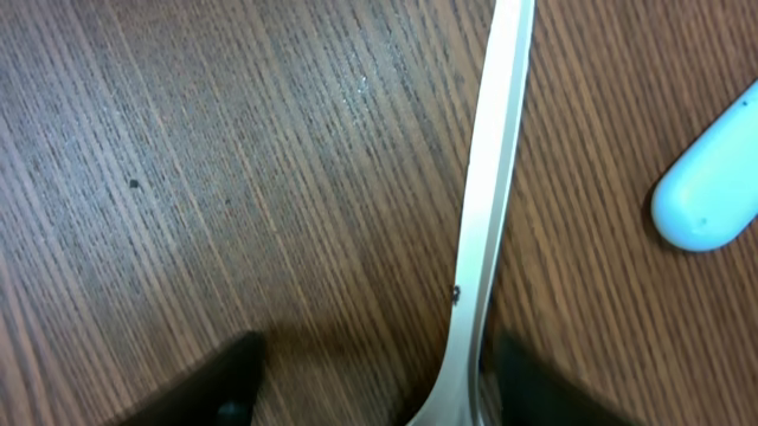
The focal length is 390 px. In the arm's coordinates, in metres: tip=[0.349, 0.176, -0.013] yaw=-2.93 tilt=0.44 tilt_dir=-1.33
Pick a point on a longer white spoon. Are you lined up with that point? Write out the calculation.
Longer white spoon: at (451, 406)
Spot straight below the gripper: (376, 344)
Offset right in the image ≈ 0.019 m
Offset up in the image ≈ -0.016 m
Image right, in the arm's axes = (cos(yaw), sin(yaw)) = (cos(-2.93), sin(-2.93)) = (-0.978, -0.210)
Image up, in the arm's axes = (-sin(yaw), cos(yaw)) = (0.210, -0.978)
Move = offset right × image right + offset up × image up = 0.019 × (-0.978, -0.210) + (-0.016) × (0.210, -0.978) = (-0.022, 0.012) m
New position = tip + move = (0.349, 0.176) + (-0.022, 0.012) = (0.327, 0.188) m
Length of the move = √((-0.022)² + 0.012²) = 0.025 m
Lined up (within 0.02 m)? 0.025 ≥ 0.02, so no
